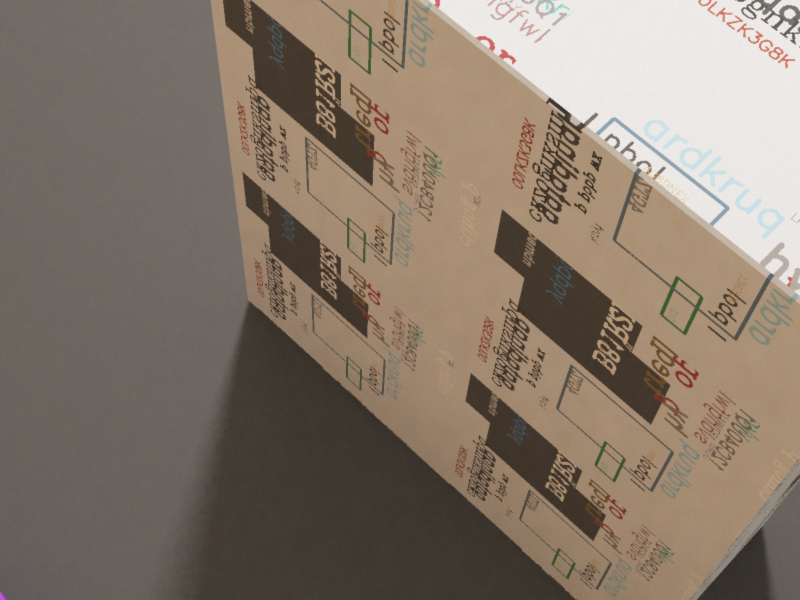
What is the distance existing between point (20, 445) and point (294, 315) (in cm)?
9.2

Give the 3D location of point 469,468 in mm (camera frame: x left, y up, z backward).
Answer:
(-20, -48, -435)

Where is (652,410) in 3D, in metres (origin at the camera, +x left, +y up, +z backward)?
(-0.053, -0.023, -0.320)

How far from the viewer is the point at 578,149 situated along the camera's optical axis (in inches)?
10.63

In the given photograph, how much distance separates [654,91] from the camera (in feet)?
0.879

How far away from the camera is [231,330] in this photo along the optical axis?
0.479 meters

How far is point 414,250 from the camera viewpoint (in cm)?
35.6

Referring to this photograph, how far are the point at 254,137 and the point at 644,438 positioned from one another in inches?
4.94

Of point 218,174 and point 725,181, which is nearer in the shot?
point 725,181

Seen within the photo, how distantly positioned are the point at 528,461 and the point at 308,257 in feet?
0.267

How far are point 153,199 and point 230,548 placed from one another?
12.2 centimetres

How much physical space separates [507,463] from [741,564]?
91mm

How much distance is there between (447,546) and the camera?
45.1 centimetres

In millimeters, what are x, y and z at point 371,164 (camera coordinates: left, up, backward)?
(6, 30, -341)

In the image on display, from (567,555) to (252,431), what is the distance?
4.15 inches

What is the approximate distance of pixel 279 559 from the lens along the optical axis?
0.447m

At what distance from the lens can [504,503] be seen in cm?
43.3

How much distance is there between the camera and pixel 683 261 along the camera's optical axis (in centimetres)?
26.9

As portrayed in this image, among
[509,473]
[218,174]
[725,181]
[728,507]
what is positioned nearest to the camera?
[725,181]

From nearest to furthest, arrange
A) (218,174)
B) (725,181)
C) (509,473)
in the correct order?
(725,181)
(509,473)
(218,174)

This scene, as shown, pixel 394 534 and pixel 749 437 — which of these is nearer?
pixel 749 437

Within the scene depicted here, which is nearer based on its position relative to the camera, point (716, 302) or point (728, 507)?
point (716, 302)

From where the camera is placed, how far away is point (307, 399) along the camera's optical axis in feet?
1.541
